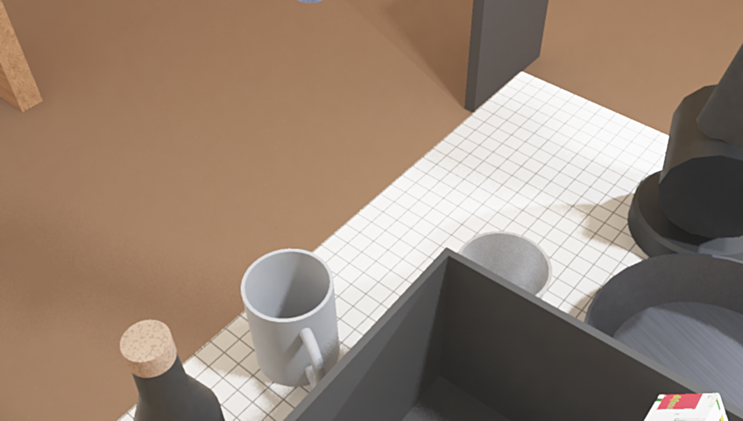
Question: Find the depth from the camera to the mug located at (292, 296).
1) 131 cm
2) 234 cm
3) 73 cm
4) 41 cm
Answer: 3) 73 cm

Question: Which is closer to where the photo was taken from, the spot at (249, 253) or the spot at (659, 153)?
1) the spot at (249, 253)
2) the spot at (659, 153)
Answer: 2) the spot at (659, 153)

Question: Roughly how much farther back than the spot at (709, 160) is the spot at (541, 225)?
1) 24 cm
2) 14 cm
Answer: 2) 14 cm

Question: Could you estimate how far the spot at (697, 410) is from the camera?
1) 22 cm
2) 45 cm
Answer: 2) 45 cm

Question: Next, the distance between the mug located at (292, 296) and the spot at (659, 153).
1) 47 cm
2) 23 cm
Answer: 1) 47 cm

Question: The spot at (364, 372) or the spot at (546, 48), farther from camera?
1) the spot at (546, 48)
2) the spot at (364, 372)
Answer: 1) the spot at (546, 48)

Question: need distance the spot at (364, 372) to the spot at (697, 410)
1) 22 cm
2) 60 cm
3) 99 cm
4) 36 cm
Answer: 1) 22 cm

